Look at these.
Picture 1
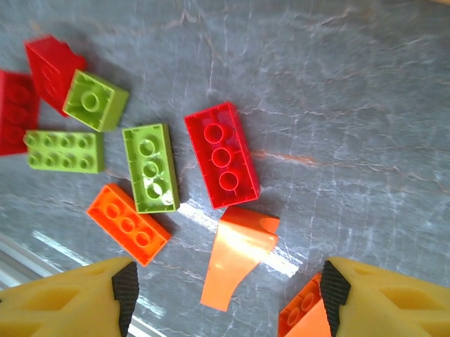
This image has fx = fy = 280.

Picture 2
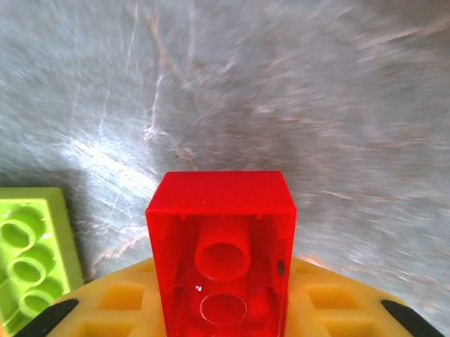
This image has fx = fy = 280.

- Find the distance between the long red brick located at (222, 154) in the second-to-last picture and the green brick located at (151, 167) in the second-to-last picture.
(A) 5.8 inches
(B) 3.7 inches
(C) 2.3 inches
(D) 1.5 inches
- C
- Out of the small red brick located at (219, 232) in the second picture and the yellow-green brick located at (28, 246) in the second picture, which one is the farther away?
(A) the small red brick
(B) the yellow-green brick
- B
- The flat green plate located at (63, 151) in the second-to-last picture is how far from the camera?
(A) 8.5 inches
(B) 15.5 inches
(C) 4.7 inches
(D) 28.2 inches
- A
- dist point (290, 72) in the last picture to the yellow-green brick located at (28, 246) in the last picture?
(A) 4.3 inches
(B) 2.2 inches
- A
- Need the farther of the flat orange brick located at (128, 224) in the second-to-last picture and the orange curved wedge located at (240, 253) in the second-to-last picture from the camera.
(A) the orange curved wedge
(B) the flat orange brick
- B
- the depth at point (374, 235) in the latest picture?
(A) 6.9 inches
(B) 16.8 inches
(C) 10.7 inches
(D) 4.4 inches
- D
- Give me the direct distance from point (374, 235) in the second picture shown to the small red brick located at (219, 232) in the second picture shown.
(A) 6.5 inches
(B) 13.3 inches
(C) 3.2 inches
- C
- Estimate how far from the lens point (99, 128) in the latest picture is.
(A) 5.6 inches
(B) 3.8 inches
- B
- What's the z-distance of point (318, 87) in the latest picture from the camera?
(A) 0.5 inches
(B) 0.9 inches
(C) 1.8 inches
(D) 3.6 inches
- D
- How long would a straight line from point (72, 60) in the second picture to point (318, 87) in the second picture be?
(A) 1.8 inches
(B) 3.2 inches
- B
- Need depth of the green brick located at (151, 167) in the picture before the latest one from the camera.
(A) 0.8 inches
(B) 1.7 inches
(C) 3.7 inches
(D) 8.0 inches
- D
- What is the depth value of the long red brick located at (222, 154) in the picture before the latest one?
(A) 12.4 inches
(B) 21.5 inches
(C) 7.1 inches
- C
